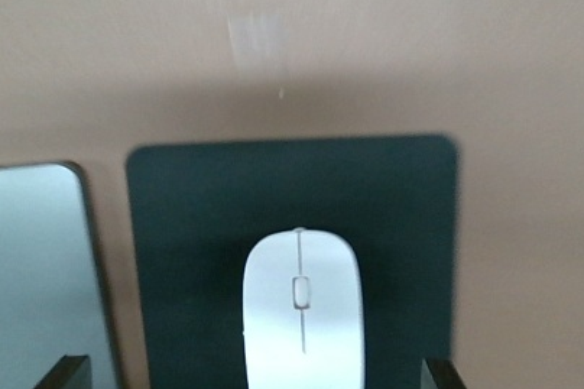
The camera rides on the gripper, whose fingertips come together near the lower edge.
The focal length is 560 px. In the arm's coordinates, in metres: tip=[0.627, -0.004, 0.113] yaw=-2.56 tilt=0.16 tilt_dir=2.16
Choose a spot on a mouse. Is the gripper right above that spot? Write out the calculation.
Mouse: at (304, 294)
Going straight down, the gripper lands at: (272, 225)
Gap right in the image ≈ 0.015 m
Gap up in the image ≈ -0.029 m
Image right, in the arm's axes = (cos(yaw), sin(yaw)) = (cos(-2.56), sin(-2.56)) = (-0.836, -0.549)
Image up, in the arm's axes = (-sin(yaw), cos(yaw)) = (0.549, -0.836)
Move = gap right * image right + gap up * image up = 0.015 * (-0.836, -0.549) + (-0.029) * (0.549, -0.836) = (-0.028, 0.016) m
New position = tip + move = (0.627, -0.004) + (-0.028, 0.016) = (0.599, 0.012) m
Distance to move = sqrt((-0.028)^2 + 0.016^2) = 0.032 m
Lined up (within 0.02 m)? 0.032 >= 0.02, so no
